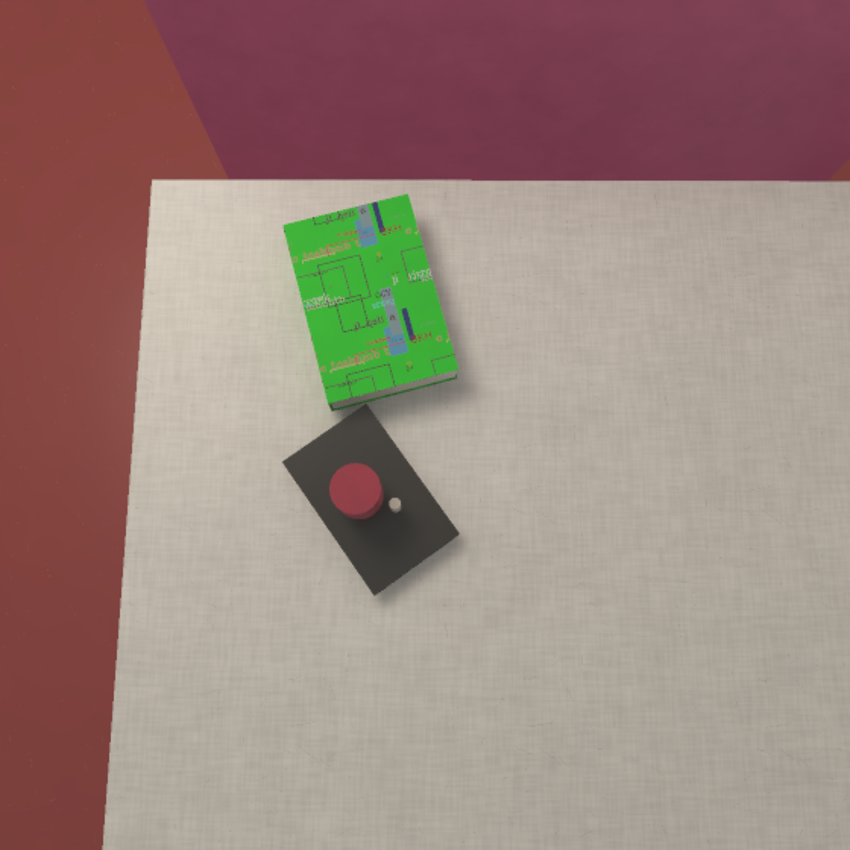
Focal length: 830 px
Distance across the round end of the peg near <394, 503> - 1.0 cm
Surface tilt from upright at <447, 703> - 90°
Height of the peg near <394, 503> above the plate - 2.7 cm
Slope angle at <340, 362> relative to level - 0°
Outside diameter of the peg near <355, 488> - 4.5 cm
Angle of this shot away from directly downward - 11°
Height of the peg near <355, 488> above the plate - 5.0 cm
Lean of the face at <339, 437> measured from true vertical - 90°
